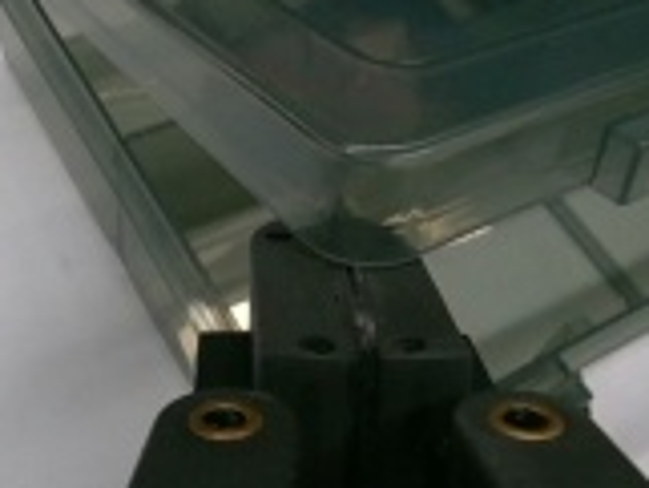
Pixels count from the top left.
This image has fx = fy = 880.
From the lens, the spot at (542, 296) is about 191 millimetres away.
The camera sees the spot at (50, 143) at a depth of 187 millimetres.
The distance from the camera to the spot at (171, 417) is 74 millimetres.
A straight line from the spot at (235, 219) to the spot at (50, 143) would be 44 millimetres long.
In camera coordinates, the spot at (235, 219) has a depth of 184 millimetres.
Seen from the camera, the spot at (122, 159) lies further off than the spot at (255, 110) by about 41 millimetres.
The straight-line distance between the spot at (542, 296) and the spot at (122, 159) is 99 millimetres.
